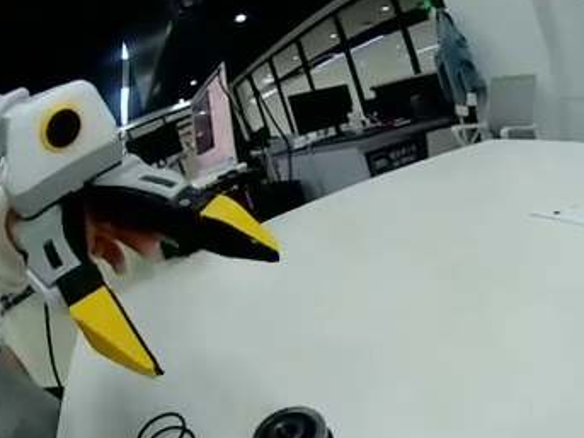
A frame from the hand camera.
Q1. Order point (518, 261) and point (578, 317) by distance to the camera: which is closest?
[A] point (518, 261)
[B] point (578, 317)
A1. B

Q2. Please verify whether the lens is less than 320 millimetres from point (79, 145).
[A] No
[B] Yes
A2. B

Q3. At what distance from the camera does point (334, 355) appear?
[A] 491 millimetres
[B] 243 millimetres
A3. B

Q4. Distance of point (545, 60) from the lens?
[A] 232 millimetres
[B] 1712 millimetres
[C] 879 millimetres
[D] 452 millimetres
A4. B

Q5. please estimate depth for point (351, 368)
[A] 222 millimetres
[B] 446 millimetres
[C] 110 millimetres
A5. A

Q6. If you stretched a string from point (57, 196) straight to point (334, 355), how long would it be?
[A] 214 millimetres
[B] 138 millimetres
A6. A

Q7. How far away from the viewer does point (57, 196) sit?
[A] 264 millimetres
[B] 181 millimetres
A7. B

